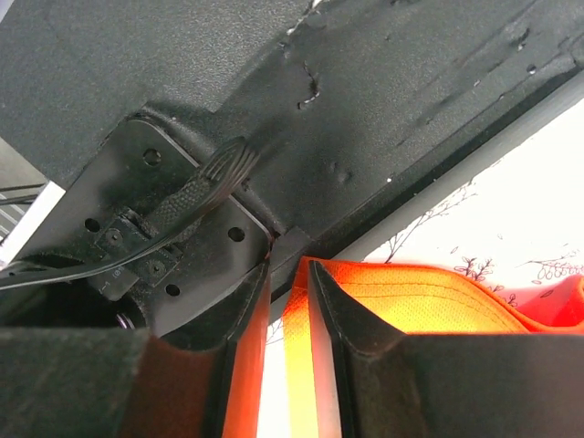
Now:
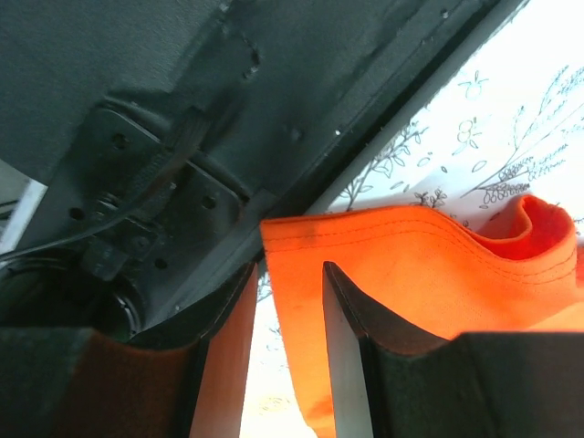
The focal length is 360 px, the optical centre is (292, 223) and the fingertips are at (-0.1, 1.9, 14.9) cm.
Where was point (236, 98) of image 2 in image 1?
[285, 127]
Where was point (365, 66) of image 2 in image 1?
[432, 113]
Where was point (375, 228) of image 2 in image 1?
[406, 286]
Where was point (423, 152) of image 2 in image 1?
[481, 216]
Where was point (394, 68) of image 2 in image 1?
[464, 121]
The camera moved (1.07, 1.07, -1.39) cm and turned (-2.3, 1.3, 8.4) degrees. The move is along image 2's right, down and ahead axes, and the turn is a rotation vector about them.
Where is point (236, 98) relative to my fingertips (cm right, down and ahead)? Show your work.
In image 1: (285, 127)
Lens distortion: small
Without the rotation = (285, 127) rotated by (2.3, -1.3, -8.4) degrees = (262, 114)
Parallax in x = 262 − 236 = 26 px
Pixels from centre = 262 − 292 = -30 px
Depth = (focal length × move right − pixels from centre × move ahead) ÷ parallax = (360 × 1.07 − (-30) × (-1.39)) ÷ 26 = (385.2 − 41.7) ÷ 26 = 343.5 ÷ 26 = 13.2 cm
Right of the camera = (x − centre x) × depth ÷ focal length = (236 − 292) × 13.2 ÷ 360 = -2.1 cm
Down from the camera = (y − centre y) × depth ÷ focal length = (98 − 223) × 13.2 ÷ 360 = -4.6 cm
From the fingertips = (right, down, depth) − fingertips = (-2.1, -4.6, 13.2) − (-0.1, 1.9, 14.9) = (-2.0, -6.5, -1.7) cm
Would closing now pinch that exact spot? no
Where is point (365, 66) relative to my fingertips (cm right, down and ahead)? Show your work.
In image 1: (432, 113)
Lens distortion: small
Without the rotation = (432, 113) rotated by (2.3, -1.3, -8.4) degrees = (406, 79)
Parallax in x = 406 − 365 = 41 px
Pixels from centre = 406 − 292 = 114 px
Depth = (focal length × move right − pixels from centre × move ahead) ÷ parallax = (360 × 1.07 − 114 × (-1.39)) ÷ 41 = (385.2 − (-158.46)) ÷ 41 = 543.66 ÷ 41 = 13.3 cm
Right of the camera = (x − centre x) × depth ÷ focal length = (365 − 292) × 13.3 ÷ 360 = 2.7 cm
Down from the camera = (y − centre y) × depth ÷ focal length = (66 − 223) × 13.3 ÷ 360 = -5.8 cm
From the fingertips = (right, down, depth) − fingertips = (2.7, -5.8, 13.3) − (-0.1, 1.9, 14.9) = (2.8, -7.7, -1.6) cm
Would closing now pinch that exact spot? no
